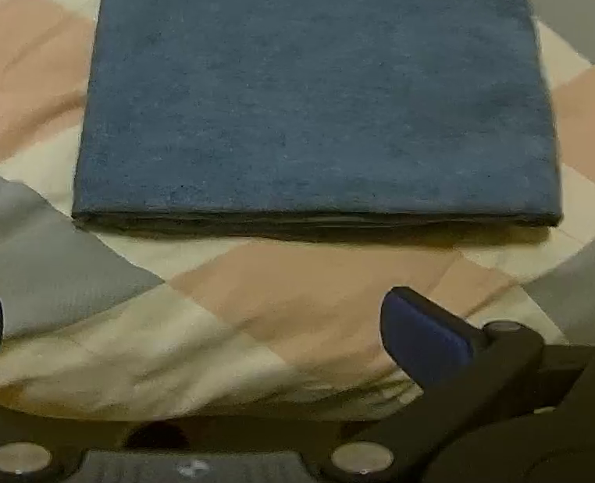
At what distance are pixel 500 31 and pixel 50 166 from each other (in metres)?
0.332

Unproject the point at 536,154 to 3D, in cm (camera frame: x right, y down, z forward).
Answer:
(17.1, -5.5, 38.7)

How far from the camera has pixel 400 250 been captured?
0.377m

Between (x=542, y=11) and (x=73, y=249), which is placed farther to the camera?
(x=542, y=11)

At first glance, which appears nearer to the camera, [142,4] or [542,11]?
[142,4]

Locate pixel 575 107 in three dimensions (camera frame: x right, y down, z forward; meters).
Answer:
(0.247, -0.106, 0.460)

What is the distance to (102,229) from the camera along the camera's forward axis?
322 millimetres

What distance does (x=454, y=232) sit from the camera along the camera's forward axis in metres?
0.393

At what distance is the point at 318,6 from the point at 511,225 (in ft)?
0.679

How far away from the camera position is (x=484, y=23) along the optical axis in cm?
39.6

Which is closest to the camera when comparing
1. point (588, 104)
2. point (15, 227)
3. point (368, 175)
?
point (15, 227)

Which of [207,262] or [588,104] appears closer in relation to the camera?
[207,262]

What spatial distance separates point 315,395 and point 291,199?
134mm

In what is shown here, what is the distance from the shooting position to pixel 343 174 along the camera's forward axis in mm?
359

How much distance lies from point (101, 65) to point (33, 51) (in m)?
0.060

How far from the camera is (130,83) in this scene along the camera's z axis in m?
0.328

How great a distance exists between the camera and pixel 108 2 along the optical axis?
0.335 meters

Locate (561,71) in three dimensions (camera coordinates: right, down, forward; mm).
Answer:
(241, -140, 468)

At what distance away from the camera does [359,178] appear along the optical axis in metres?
0.359

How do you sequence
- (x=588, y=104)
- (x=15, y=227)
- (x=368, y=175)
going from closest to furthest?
(x=15, y=227), (x=368, y=175), (x=588, y=104)

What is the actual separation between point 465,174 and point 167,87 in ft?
0.652

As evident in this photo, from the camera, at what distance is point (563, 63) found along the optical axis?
0.472 metres

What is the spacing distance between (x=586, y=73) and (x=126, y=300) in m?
0.439
